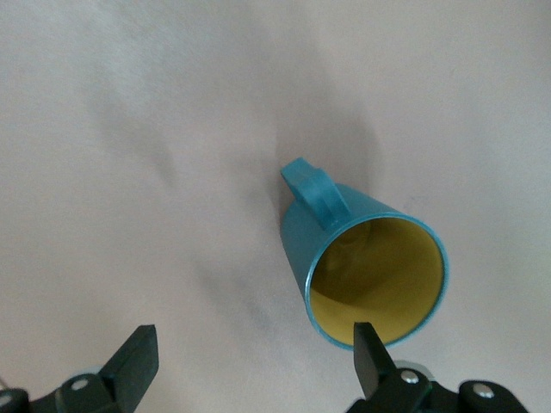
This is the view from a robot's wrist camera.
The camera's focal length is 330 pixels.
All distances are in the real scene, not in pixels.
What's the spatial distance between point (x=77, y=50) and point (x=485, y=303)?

approx. 0.387 metres

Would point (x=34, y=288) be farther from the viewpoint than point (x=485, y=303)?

no

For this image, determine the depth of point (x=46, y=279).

approx. 0.240 metres

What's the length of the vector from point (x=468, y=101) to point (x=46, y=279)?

approx. 0.346 metres

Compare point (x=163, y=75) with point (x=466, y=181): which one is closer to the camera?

point (x=163, y=75)

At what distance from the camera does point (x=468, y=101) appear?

approx. 0.258 metres

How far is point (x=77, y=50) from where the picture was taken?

approx. 0.208 metres

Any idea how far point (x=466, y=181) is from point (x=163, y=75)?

approx. 0.247 metres

